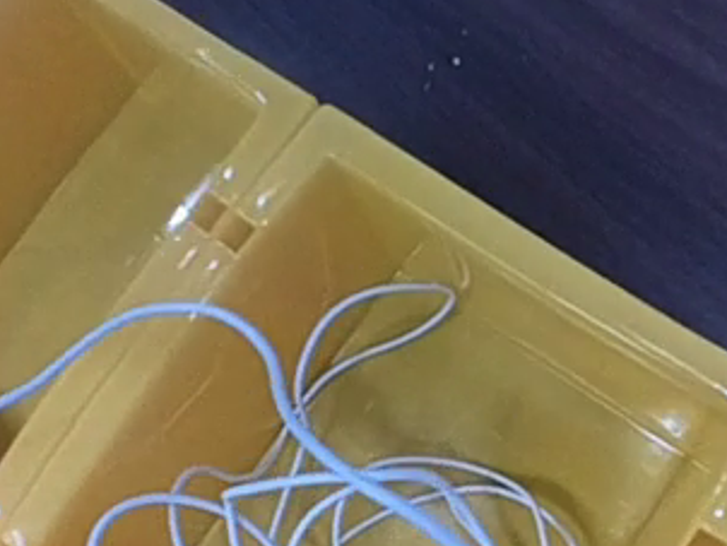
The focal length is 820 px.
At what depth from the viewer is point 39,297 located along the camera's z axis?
0.27 metres

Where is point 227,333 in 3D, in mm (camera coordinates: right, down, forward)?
(-30, 13, 177)

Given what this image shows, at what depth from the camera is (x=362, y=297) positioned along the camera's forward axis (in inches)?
8.60

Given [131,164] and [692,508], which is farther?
[131,164]

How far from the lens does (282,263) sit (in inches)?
7.01

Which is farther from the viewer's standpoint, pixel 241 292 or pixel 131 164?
pixel 131 164

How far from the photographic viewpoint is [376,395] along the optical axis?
22.9cm

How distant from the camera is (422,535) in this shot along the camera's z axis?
21.4 cm

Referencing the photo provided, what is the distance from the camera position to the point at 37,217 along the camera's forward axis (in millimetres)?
278

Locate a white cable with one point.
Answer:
(292, 436)

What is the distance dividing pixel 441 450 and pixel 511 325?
4.3 cm

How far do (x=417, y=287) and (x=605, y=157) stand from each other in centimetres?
7.1

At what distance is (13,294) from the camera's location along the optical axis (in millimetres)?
271

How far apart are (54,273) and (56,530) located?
12.6cm

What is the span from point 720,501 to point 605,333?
39 millimetres

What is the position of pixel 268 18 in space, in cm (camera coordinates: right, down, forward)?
(-3.6, -9.0, 28.4)

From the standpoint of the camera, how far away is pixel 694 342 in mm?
144

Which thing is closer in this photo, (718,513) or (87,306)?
(718,513)
